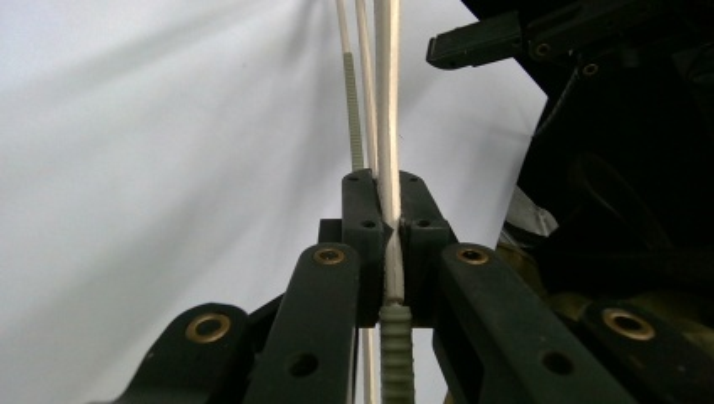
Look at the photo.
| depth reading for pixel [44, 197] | 6.0 inches |
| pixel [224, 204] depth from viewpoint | 7.6 inches |
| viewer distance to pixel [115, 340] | 5.8 inches |
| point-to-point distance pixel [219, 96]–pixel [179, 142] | 1.6 inches |
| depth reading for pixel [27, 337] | 5.2 inches |
